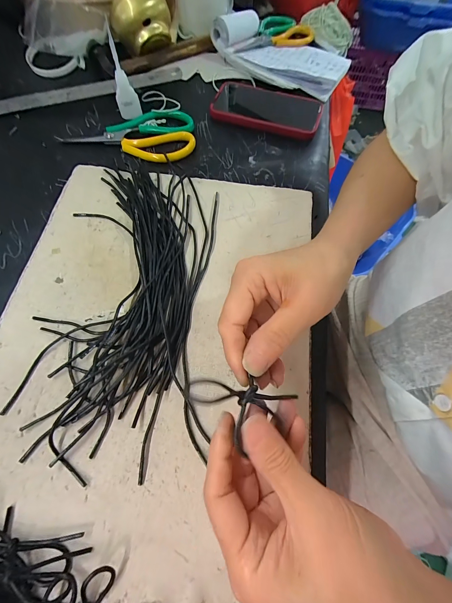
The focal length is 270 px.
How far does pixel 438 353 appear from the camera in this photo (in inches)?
8.39

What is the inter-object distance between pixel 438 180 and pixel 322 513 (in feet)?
0.922

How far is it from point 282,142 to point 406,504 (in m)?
0.492

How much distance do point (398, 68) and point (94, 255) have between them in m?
0.344

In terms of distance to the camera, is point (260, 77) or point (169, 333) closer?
point (169, 333)

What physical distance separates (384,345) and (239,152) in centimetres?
32.3

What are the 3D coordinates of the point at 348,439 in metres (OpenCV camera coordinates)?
(0.151, 0.169, 0.328)

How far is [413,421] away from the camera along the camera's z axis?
0.233m

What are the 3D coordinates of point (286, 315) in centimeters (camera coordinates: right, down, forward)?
(3.8, 0.9, 16.6)

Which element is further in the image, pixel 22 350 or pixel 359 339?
pixel 359 339

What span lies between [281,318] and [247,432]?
6.8 centimetres

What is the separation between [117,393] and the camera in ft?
0.752

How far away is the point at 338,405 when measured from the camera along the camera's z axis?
1.224 ft

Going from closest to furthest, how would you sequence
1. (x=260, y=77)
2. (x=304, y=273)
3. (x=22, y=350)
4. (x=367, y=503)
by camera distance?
(x=304, y=273), (x=22, y=350), (x=367, y=503), (x=260, y=77)

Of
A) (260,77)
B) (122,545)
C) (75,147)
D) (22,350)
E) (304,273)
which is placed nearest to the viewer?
(304,273)

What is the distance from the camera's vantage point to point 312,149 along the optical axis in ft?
1.306

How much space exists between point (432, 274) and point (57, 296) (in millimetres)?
337

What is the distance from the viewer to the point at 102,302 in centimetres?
26.5

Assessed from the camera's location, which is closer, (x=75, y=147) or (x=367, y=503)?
(x=367, y=503)

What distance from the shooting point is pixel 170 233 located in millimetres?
294

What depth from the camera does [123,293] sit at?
0.886ft

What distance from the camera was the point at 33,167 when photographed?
0.370 meters

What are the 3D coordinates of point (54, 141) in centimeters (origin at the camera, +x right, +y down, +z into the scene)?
(-24.7, -23.1, 38.6)
